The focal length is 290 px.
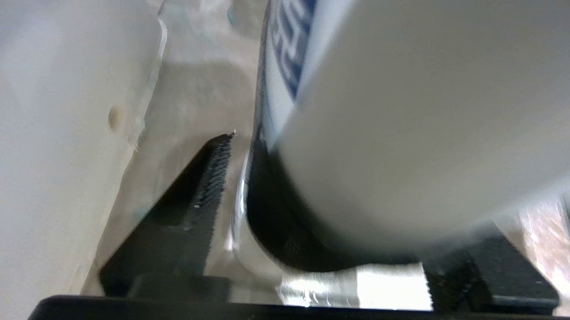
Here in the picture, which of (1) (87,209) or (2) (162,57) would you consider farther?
(2) (162,57)

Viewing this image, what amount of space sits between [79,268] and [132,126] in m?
0.118

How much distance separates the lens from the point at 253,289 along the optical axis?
230 mm

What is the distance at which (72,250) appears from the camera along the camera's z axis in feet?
0.638

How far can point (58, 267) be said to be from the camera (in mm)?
184

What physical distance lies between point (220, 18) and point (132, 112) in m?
0.157

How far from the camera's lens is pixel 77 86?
0.571 ft

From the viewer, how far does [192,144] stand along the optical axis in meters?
0.264

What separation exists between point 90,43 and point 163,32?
128 mm

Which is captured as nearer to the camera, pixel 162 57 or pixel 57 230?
pixel 57 230

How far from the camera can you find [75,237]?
19.4cm

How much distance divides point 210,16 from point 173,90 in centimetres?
10.7

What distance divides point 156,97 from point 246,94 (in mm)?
86

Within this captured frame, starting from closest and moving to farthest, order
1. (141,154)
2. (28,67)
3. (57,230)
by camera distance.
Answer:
1. (28,67)
2. (57,230)
3. (141,154)

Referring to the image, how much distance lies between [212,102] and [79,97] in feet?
0.400

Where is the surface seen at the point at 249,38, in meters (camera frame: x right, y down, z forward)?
(-0.041, -0.137, 0.322)

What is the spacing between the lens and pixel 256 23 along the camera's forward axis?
0.332 m

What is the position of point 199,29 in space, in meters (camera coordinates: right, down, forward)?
(-0.096, -0.144, 0.314)

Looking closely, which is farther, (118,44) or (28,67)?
(118,44)

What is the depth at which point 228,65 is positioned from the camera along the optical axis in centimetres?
30.3

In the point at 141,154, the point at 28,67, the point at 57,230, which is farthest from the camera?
the point at 141,154

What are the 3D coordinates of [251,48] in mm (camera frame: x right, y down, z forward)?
(-38, -124, 317)

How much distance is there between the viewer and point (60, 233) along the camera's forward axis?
180 millimetres
